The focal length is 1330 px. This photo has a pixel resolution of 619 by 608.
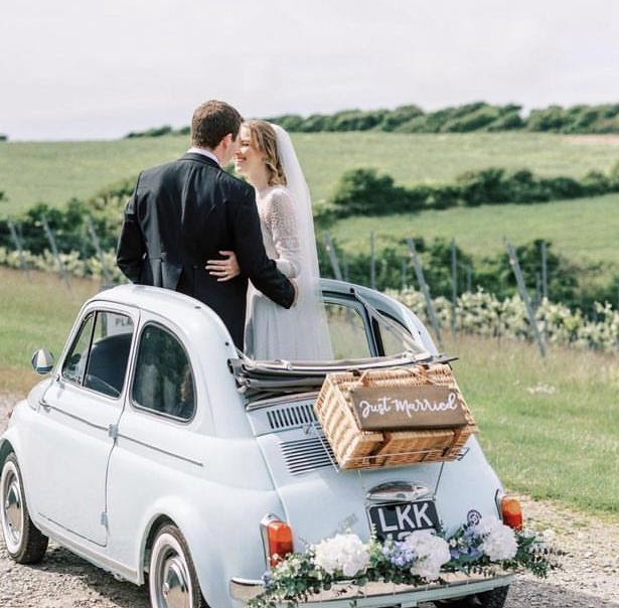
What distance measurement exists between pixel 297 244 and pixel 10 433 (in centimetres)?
219

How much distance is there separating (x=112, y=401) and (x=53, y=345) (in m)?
13.2

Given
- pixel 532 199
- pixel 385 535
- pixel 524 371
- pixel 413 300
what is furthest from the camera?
pixel 532 199

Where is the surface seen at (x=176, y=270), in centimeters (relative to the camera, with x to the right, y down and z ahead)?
(-71, -18, 705)

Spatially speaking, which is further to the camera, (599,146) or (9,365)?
(599,146)

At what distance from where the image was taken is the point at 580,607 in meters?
7.29

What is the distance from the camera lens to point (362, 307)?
7.44 meters

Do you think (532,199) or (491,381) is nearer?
(491,381)

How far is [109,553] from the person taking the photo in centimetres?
679

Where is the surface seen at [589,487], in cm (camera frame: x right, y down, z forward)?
(222, 146, 1058)

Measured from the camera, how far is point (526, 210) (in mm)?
56391

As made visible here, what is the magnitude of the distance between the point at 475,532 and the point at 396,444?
599 millimetres

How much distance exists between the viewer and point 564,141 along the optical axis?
74905 millimetres

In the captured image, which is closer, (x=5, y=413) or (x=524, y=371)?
(x=5, y=413)

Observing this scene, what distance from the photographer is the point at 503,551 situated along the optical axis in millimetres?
6124

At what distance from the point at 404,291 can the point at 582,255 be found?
16.0 m

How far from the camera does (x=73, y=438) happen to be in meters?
7.21

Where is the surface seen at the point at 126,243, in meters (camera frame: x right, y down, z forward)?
(-1.01, -0.34, 7.33)

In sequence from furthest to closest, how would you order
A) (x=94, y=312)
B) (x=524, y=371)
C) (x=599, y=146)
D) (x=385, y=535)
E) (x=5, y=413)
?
(x=599, y=146) > (x=524, y=371) > (x=5, y=413) > (x=94, y=312) > (x=385, y=535)

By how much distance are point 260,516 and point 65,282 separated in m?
25.2

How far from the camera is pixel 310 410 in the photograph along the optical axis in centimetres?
627

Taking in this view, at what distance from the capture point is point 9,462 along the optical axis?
812 centimetres

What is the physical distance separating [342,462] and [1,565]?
2.93 m
